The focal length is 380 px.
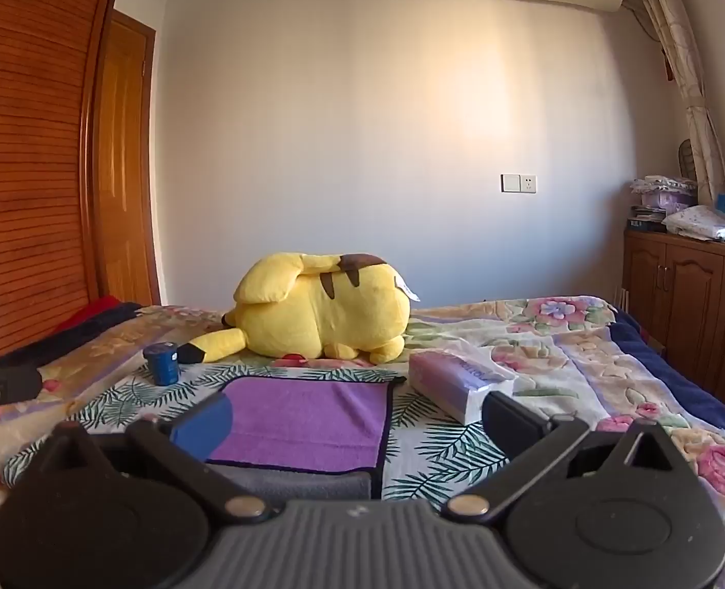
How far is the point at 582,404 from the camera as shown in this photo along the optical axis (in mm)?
526

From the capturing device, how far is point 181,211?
1.901 metres

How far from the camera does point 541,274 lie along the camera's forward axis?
169.4cm

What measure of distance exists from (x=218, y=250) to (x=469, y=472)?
1830 mm

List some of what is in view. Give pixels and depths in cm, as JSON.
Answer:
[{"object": "pale purple-and-white plastic tissue pack", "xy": [460, 380], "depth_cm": 48.9}, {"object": "small blue cylindrical can", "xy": [163, 363], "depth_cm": 60.2}]

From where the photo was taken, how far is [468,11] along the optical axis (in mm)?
1471

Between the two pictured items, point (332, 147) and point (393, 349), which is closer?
point (393, 349)

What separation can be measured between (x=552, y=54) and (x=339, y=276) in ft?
5.499

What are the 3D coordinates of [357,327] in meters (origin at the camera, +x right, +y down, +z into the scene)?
(-0.009, 0.067, 0.773)

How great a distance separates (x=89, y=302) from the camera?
3.020 feet

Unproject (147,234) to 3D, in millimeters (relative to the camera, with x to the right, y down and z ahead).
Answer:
(-1191, -343, 1853)

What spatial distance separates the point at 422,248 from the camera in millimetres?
1763

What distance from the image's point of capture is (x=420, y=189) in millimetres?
1710

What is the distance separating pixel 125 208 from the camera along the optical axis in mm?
1664

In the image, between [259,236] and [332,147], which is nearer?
[332,147]

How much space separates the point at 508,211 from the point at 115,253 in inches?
75.98

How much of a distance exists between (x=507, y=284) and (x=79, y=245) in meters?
1.748

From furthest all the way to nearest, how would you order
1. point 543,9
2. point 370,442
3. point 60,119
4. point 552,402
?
point 543,9
point 60,119
point 552,402
point 370,442
